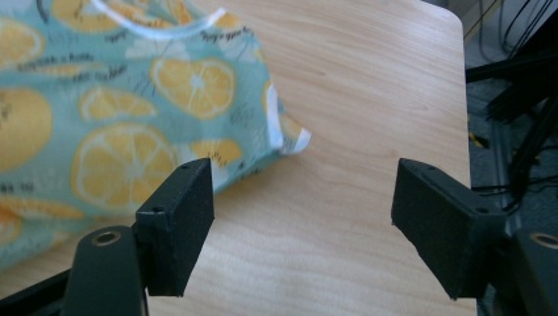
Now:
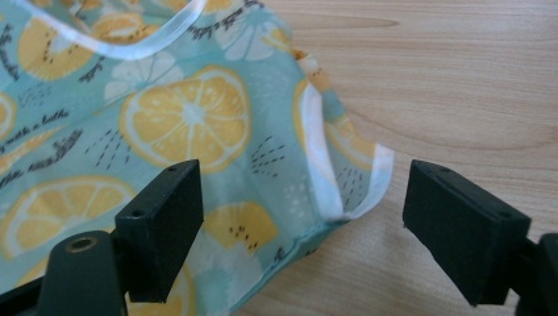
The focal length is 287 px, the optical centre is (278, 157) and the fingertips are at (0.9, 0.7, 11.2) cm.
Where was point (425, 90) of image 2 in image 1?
[334, 115]
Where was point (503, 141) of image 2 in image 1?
[369, 151]
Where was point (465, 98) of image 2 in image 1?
[354, 124]
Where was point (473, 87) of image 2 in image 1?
[359, 120]
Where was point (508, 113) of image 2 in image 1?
[374, 138]
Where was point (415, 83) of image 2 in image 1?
[328, 110]
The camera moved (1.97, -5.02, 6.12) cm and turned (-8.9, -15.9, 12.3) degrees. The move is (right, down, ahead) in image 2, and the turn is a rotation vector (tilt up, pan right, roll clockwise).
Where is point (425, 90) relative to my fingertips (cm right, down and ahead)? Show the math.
Same point in image 1: (334, 115)
Lens distortion: small
With the camera's turn undone = (334, 115) rotated by (8.9, 15.9, -12.3) degrees = (410, 39)
Shift in y = 39 - 90 = -51 px
Pixels from centre = 39 - 157 = -118 px
Depth = (focal length * move down - pixels from centre * move ahead) / shift = (287 * (-5.02) - (-118) * 6.12) / (-51) = (-1440.74 - (-722.16)) / (-51) = -718.58 / (-51) = 14.1 cm
Right of the camera = (x - centre x) * depth / focal length = (425 - 278) * 14.1 / 287 = 7.2 cm
Down from the camera = (y - centre y) * depth / focal length = (90 - 157) * 14.1 / 287 = -3.3 cm
Offset = (right, down, depth) - fingertips = (7.2, -3.3, 14.1) - (0.9, 0.7, 11.2) = (6.3, -4.0, 2.9) cm
Would the fingertips close on that exact spot? no
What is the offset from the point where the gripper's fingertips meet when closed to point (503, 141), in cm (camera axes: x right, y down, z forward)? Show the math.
Same point in image 1: (369, 151)
Lens distortion: small
With the camera's turn undone = (369, 151) rotated by (8.9, 15.9, -12.3) degrees = (461, 70)
Shift in y = 70 - 141 = -71 px
Pixels from centre = 70 - 157 = -87 px
Depth = (focal length * move down - pixels from centre * move ahead) / shift = (287 * (-5.02) - (-87) * 6.12) / (-71) = (-1440.74 - (-532.44)) / (-71) = -908.3 / (-71) = 12.8 cm
Right of the camera = (x - centre x) * depth / focal length = (503 - 278) * 12.8 / 287 = 10.0 cm
Down from the camera = (y - centre y) * depth / focal length = (141 - 157) * 12.8 / 287 = -0.7 cm
Offset = (right, down, depth) - fingertips = (10.0, -0.7, 12.8) - (0.9, 0.7, 11.2) = (9.1, -1.4, 1.6) cm
Would the fingertips close on that exact spot? no
